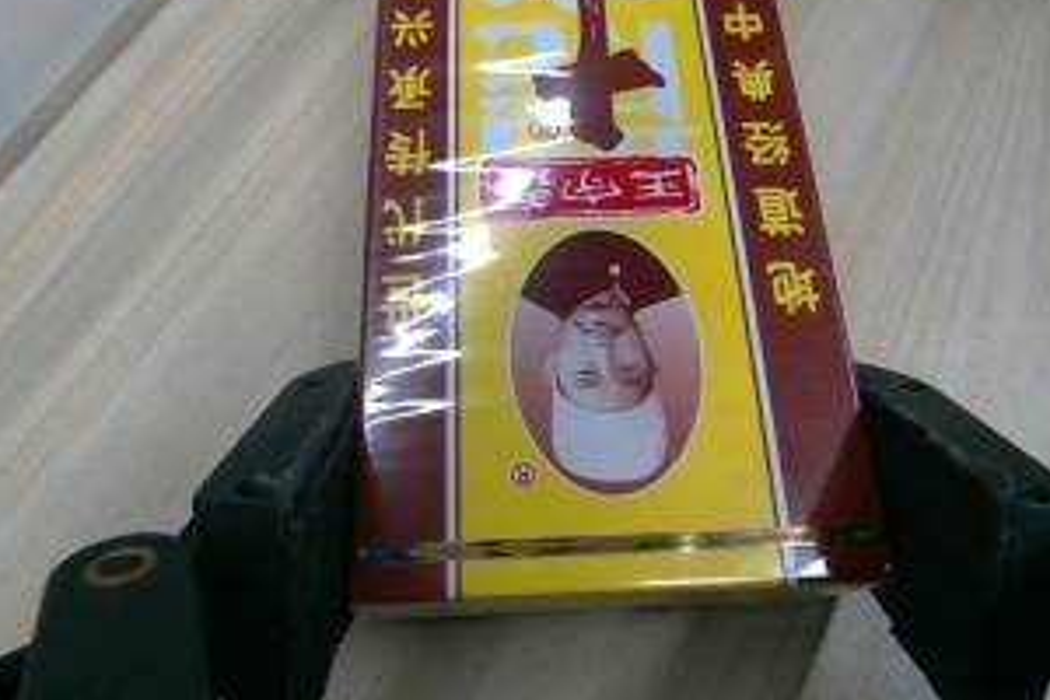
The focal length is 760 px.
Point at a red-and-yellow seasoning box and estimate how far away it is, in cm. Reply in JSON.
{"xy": [614, 456], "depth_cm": 7.6}
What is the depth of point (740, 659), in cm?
10.1
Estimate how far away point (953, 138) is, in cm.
13.1
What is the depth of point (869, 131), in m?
0.132
